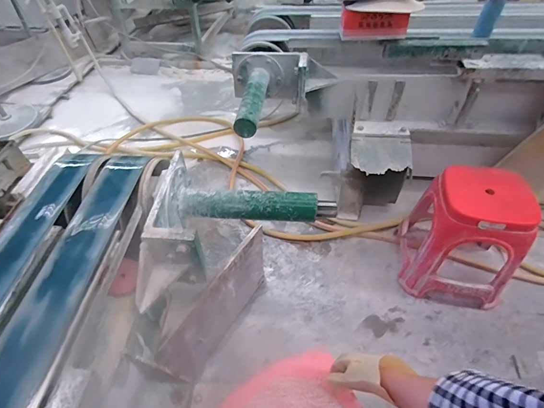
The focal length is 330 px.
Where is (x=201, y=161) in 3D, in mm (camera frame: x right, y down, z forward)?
(-465, -276, 2118)

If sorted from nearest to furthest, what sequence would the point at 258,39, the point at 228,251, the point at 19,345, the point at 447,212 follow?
the point at 19,345, the point at 447,212, the point at 258,39, the point at 228,251

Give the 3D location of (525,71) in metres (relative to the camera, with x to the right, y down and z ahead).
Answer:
(0.969, -0.509, 1.341)

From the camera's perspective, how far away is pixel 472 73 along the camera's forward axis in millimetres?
1390

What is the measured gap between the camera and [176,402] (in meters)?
0.825

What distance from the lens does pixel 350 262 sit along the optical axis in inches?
62.40

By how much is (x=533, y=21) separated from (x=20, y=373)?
215.5 centimetres

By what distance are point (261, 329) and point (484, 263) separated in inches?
43.73

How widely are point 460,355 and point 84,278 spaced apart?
128.7 centimetres

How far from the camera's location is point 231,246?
5.438ft

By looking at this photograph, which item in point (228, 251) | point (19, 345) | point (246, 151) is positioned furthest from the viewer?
point (246, 151)

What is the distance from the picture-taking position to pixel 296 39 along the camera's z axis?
1.441 meters

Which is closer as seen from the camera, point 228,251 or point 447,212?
point 447,212

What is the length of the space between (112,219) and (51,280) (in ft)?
0.586

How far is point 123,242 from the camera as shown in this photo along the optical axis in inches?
28.63

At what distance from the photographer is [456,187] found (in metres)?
1.264

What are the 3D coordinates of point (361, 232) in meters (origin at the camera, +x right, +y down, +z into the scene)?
(0.445, 0.144, 1.698)

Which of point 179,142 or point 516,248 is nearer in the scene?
point 516,248

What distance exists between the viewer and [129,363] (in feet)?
2.409

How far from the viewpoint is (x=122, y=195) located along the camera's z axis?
79.2cm

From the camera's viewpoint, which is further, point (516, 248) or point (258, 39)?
point (258, 39)

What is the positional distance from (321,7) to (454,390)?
179.0 cm

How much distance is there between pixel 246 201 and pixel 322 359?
0.454 m
